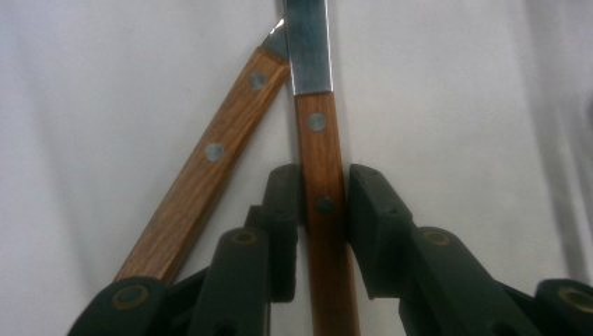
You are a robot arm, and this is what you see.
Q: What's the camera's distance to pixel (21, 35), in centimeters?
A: 11 centimeters
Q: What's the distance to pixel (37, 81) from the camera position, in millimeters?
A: 106 millimeters
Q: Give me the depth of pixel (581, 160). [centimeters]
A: 11 centimeters
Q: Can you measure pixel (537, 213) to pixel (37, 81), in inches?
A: 7 inches
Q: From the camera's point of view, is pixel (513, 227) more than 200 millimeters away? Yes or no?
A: No
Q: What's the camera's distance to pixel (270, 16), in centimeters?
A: 11 centimeters
